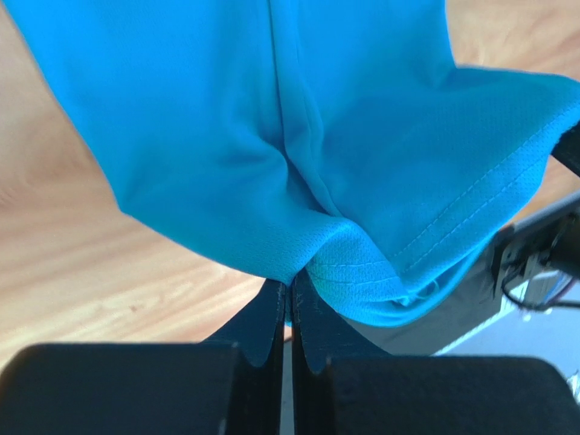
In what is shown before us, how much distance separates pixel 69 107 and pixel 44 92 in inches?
0.43

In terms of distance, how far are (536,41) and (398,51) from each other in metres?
0.147

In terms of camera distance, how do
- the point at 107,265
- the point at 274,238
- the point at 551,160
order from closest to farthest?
the point at 274,238
the point at 107,265
the point at 551,160

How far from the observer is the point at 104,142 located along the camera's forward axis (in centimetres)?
17.5

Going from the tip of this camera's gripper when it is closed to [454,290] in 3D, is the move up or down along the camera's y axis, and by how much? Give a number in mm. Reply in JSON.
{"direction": "down", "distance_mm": 50}

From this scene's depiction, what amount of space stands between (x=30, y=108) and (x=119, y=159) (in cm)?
3.9

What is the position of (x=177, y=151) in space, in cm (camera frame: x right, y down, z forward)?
(-5.4, -3.2, 18.8)

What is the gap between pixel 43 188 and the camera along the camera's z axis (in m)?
0.176

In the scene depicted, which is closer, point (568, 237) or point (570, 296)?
point (568, 237)

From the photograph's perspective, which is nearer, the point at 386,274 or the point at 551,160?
the point at 386,274

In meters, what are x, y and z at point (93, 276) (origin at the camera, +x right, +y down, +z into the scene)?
(-0.103, 0.031, 0.204)

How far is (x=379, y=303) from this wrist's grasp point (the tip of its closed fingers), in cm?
3.9

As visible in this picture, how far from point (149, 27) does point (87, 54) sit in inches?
1.12

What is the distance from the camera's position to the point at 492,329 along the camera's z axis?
0.450 metres

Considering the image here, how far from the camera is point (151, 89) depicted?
0.178 metres

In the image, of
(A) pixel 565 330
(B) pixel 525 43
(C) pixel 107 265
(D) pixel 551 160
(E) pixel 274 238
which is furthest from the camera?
(A) pixel 565 330

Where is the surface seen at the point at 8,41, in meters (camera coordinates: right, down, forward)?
(-0.108, -0.068, 0.150)

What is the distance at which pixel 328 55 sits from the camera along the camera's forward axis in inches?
8.35

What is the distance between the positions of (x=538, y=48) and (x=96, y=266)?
0.343 metres

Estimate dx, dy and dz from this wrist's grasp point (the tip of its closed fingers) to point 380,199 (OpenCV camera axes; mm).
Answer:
(40, -28, 24)

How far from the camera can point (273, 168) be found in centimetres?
18.3

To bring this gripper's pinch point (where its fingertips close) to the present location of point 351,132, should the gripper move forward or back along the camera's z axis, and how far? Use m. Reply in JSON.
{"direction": "forward", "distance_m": 0.058}

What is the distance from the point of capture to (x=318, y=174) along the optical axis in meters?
0.195

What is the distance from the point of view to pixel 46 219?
0.182m

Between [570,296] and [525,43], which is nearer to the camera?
[525,43]

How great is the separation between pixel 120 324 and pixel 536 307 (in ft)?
1.557

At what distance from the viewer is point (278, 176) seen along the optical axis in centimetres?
18.0
